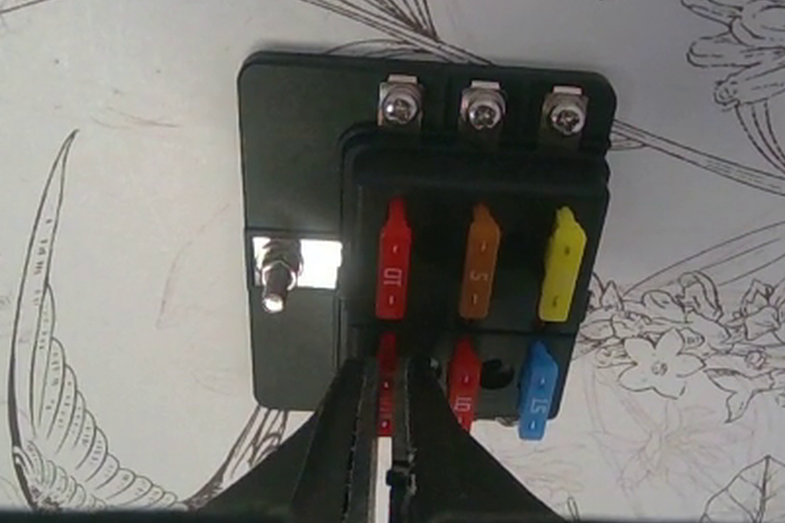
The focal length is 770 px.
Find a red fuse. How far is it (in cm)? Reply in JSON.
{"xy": [394, 239], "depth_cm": 13.2}
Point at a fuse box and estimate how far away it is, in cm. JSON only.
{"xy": [429, 196], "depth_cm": 13.6}
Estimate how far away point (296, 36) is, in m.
0.142
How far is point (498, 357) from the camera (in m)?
0.154
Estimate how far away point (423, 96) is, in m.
0.141
